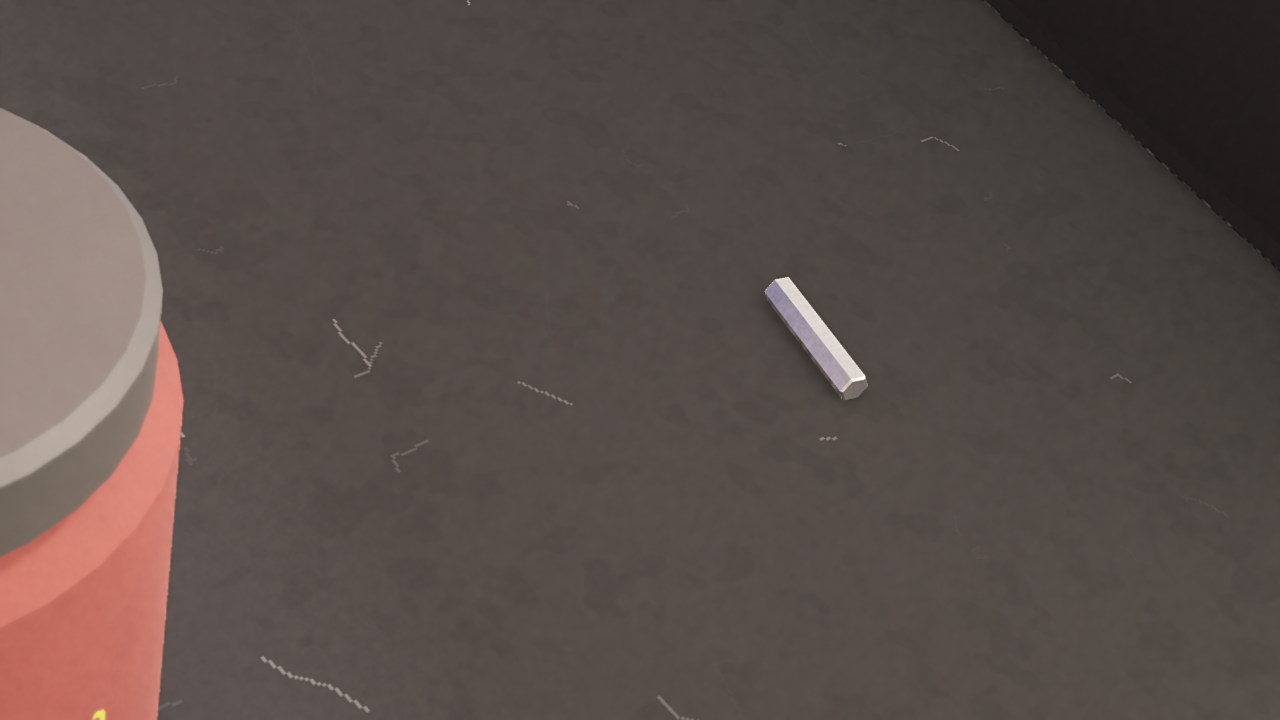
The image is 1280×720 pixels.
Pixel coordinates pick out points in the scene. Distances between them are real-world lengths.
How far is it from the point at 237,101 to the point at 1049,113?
0.207 metres

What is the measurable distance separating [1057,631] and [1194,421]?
0.079 metres

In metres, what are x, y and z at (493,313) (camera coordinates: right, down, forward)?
(-0.030, -0.010, 0.401)

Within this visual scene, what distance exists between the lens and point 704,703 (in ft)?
1.110

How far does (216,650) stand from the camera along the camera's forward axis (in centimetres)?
32.5

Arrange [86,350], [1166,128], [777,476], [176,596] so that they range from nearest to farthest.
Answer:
[86,350] → [176,596] → [777,476] → [1166,128]

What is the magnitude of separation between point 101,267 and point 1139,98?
1.079 ft

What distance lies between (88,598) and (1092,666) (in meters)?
0.205

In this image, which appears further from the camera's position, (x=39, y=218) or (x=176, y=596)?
(x=176, y=596)

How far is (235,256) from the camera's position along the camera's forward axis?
0.397m

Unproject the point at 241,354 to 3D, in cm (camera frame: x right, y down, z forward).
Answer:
(-7.7, -0.1, 37.7)

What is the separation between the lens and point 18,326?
0.721ft

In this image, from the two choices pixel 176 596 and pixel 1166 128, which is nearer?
pixel 176 596

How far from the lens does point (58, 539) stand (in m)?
0.220

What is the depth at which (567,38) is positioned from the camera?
19.00 inches

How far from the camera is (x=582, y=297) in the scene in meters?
0.411

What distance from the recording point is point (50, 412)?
21.1 cm

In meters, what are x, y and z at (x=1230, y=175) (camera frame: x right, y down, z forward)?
(0.142, -0.044, 0.474)

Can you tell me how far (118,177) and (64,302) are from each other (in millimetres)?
191

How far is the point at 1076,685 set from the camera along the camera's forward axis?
14.17 inches

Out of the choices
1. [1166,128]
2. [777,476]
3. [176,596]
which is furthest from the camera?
[1166,128]
